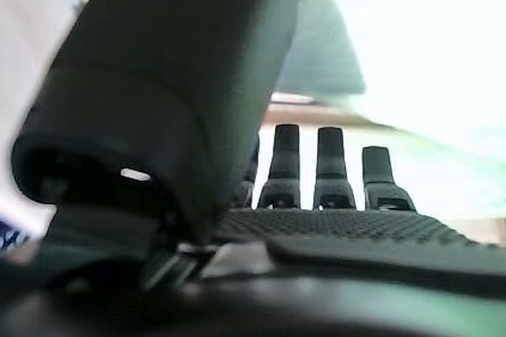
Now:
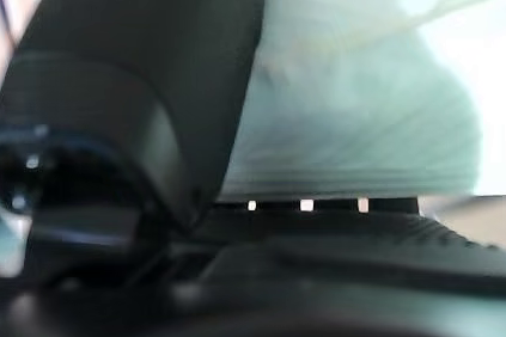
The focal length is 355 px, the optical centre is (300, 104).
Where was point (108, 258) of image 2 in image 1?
on the gripper
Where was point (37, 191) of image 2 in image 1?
on the gripper
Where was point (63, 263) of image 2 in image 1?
on the gripper
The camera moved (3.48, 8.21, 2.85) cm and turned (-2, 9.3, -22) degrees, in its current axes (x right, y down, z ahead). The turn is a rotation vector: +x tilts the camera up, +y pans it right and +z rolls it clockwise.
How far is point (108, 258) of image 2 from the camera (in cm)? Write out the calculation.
Match in image 1: it moves with the camera, so can't triangulate
Depth ≈ 4.8 cm
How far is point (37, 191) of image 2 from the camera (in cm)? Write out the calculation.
Match in image 1: it moves with the camera, so can't triangulate
Depth ≈ 5.2 cm
